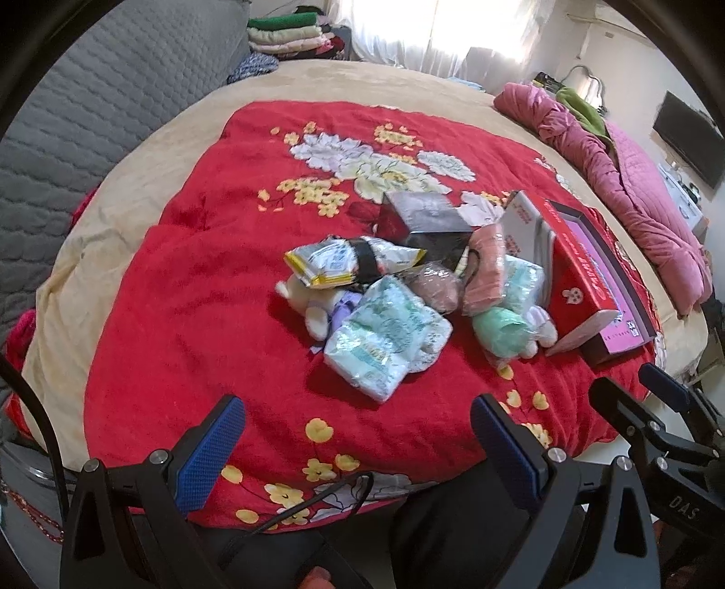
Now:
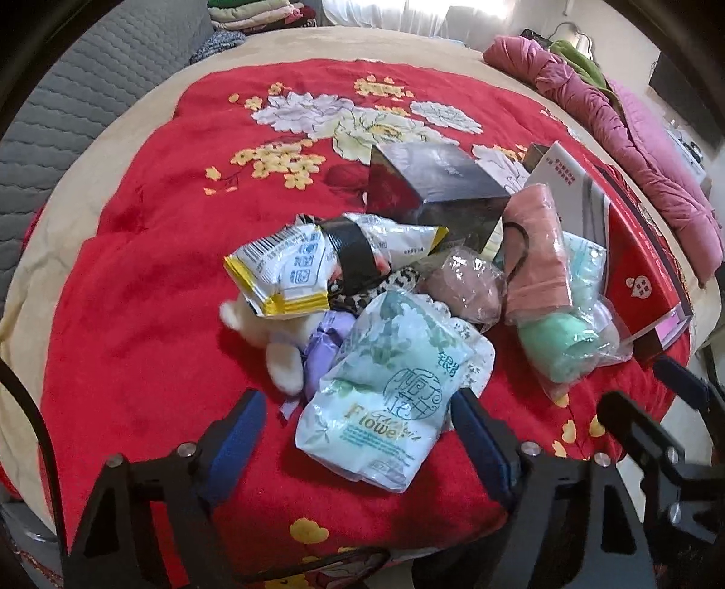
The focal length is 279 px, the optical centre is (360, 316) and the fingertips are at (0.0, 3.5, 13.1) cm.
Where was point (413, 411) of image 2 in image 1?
[394, 347]
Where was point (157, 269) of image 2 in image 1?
[222, 256]
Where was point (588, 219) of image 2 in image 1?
[537, 249]
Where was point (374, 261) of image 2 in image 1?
[377, 266]
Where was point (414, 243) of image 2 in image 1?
[403, 258]
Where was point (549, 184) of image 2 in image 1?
[503, 223]
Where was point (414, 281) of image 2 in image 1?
[401, 280]
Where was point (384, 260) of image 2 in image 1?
[384, 266]
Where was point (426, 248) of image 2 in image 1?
[411, 261]
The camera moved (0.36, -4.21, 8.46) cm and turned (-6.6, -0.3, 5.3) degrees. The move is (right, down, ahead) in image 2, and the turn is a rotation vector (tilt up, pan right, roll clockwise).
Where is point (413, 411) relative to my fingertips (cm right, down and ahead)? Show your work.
Match in image 1: (394, 347)
Lens distortion: small
With the camera's turn undone = (394, 347) rotated by (6.6, 0.3, -5.3) degrees = (397, 311)
Shift in y = 311 - 411 = -100 px
Pixels from centre = 311 - 316 = -5 px
Depth = (focal length * move down - pixels from centre * move ahead) / shift = (279 * (-4.21) - (-5) * 8.46) / (-100) = (-1174.59 - (-42.3)) / (-100) = -1132.29 / (-100) = 11.3 cm
Right of the camera ~ 2.3 cm
Down from the camera ~ 4.1 cm
Offset = (right, down, depth) - fingertips = (2.3, 4.1, 11.3) - (0.0, 3.5, 13.1) = (2.3, 0.6, -1.8) cm
Between the fingers? maybe
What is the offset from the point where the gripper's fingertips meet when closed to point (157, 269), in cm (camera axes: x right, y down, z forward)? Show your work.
Match in image 1: (222, 256)
Lens distortion: too large to triangulate
Depth ~ 16.0 cm
Right of the camera ~ -14.6 cm
Down from the camera ~ -3.4 cm
Offset = (right, down, depth) - fingertips = (-14.6, -3.4, 16.0) - (0.0, 3.5, 13.1) = (-14.6, -6.9, 2.9) cm
Between the fingers? no
